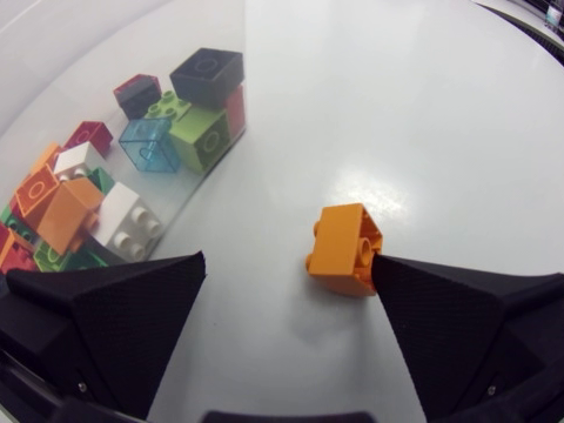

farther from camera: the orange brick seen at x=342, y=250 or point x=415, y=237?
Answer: Point x=415, y=237 sits farther back.
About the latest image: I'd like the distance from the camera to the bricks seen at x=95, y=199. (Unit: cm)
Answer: About 8.2cm from the camera.
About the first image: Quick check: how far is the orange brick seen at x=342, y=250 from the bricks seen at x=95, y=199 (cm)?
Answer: I get 9.4cm.
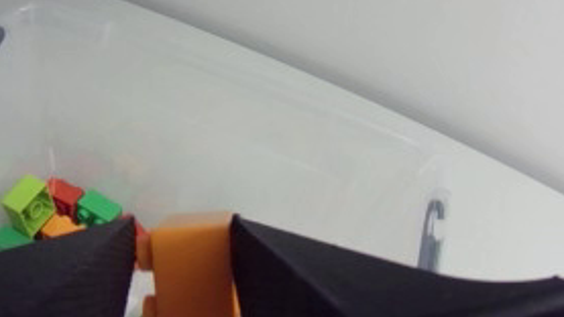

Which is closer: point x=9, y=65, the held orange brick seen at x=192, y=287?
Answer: The held orange brick seen at x=192, y=287 is in front.
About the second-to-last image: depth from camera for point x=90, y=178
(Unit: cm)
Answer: Close to 7.7cm.
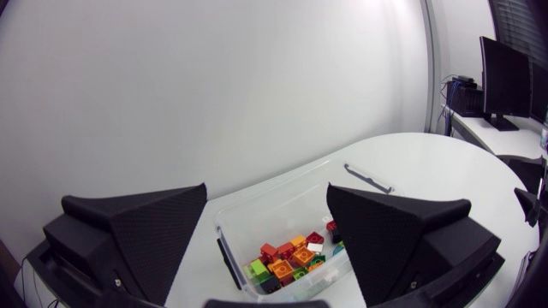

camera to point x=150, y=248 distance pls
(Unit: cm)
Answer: The depth is 5.2cm.
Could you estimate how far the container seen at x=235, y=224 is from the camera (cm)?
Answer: It's roughly 31.8cm from the lens.
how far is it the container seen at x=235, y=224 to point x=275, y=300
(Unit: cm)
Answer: They're about 17.4cm apart.
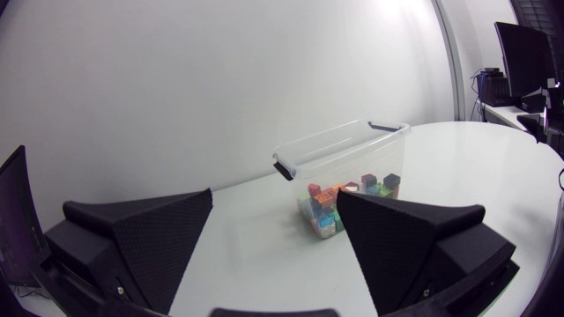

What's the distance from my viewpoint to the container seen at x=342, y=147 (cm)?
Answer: Its depth is about 50.8cm.
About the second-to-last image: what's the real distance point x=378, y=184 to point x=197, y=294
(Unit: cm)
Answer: roughly 43.5cm
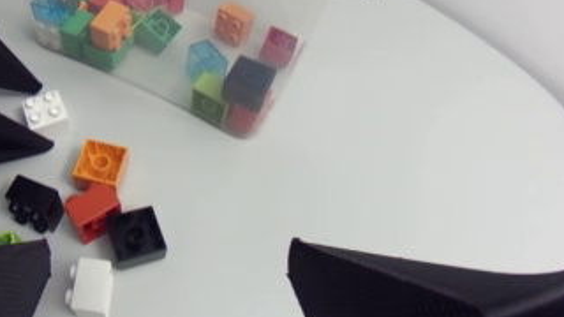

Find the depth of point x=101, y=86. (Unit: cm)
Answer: The depth is 31.3cm.
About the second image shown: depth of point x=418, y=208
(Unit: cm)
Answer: The depth is 23.7cm.
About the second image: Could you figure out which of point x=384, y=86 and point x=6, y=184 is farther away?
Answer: Probably point x=384, y=86.
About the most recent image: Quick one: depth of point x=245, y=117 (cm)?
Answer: Close to 30.2cm.
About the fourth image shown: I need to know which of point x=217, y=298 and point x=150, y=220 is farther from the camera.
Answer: Probably point x=217, y=298.
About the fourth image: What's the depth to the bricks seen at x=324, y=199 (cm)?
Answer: Estimated at 33.9cm.
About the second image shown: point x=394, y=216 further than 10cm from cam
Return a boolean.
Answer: True
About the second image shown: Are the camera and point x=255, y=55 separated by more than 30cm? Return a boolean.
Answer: True
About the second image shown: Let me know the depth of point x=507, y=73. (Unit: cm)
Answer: It's roughly 48.1cm from the lens.
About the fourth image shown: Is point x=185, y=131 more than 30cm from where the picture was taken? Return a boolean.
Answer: True
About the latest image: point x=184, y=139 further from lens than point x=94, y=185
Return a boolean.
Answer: True
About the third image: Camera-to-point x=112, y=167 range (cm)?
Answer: Estimated at 46.7cm.
